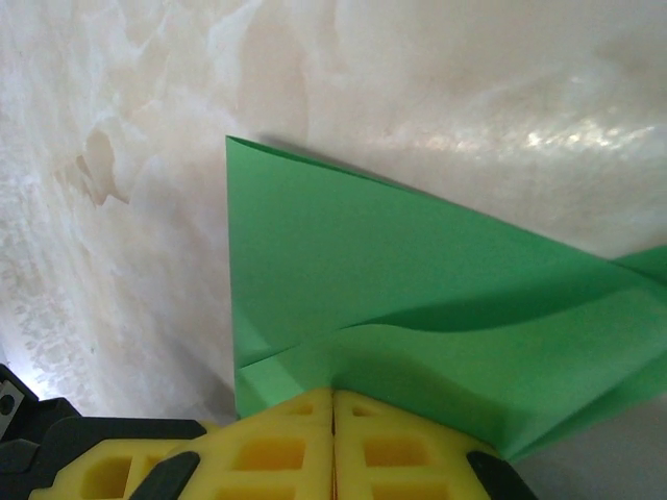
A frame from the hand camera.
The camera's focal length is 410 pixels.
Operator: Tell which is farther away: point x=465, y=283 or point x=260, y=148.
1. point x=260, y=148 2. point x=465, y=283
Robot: 1
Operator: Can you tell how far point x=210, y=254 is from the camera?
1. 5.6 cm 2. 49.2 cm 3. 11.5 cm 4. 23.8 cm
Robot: 3
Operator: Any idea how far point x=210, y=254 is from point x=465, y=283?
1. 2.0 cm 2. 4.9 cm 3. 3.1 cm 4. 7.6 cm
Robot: 4
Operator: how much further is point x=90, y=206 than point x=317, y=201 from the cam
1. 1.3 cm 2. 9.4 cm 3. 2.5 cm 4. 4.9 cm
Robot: 2
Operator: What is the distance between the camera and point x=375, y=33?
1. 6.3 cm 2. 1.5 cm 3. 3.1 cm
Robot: 1
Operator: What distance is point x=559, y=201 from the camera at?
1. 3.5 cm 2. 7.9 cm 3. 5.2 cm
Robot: 3
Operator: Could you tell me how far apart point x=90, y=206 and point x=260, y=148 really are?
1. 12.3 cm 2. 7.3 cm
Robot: 1
